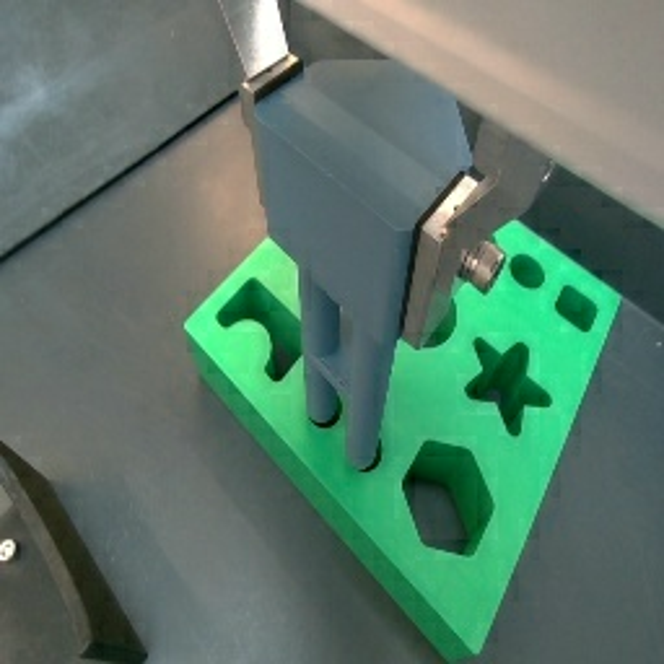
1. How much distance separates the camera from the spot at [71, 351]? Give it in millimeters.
Roughly 325 mm from the viewpoint.
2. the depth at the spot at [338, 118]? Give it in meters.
It's about 0.128 m away.
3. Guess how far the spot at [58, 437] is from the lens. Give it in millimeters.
Close to 295 mm.
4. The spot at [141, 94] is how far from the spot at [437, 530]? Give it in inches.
My estimate is 16.5 in.
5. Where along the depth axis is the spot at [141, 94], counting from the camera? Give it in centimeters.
It's 42.0 cm away.
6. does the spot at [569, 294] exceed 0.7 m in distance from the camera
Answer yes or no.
No.
